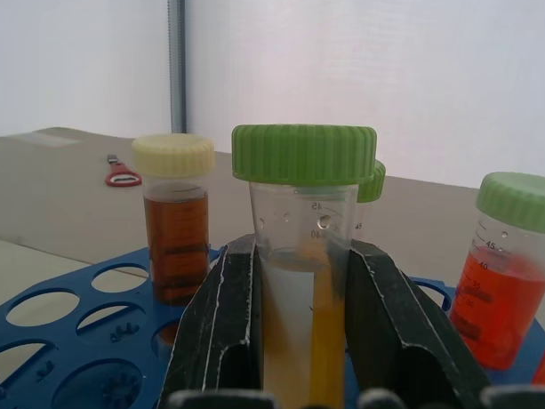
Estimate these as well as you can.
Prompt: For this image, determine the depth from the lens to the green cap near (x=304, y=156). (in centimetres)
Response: about 6.7 centimeters

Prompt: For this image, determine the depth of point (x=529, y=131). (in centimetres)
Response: about 68.4 centimeters

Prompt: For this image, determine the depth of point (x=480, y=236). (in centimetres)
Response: about 13.6 centimeters

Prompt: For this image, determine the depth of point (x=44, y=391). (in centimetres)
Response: about 10.6 centimeters

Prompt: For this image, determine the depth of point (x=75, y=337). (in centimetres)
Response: about 12.7 centimeters

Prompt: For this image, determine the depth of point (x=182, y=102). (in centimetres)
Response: about 87.5 centimeters

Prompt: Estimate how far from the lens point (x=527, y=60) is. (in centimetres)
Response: about 65.1 centimeters

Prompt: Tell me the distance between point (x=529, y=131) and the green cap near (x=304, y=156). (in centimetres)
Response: about 80.9 centimeters

